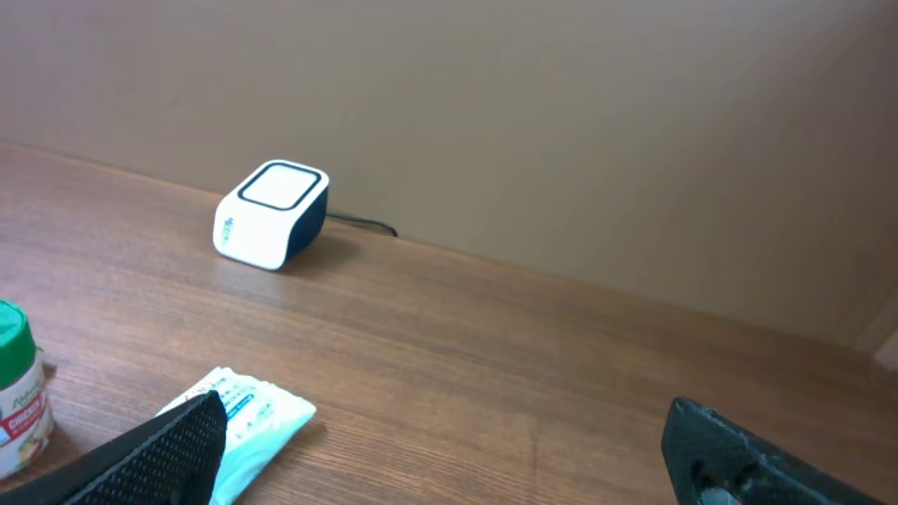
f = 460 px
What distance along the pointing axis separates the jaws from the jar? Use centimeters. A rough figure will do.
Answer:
11 cm.
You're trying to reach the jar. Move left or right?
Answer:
Left.
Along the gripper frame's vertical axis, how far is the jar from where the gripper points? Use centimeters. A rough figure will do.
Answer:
Down: 11 cm.
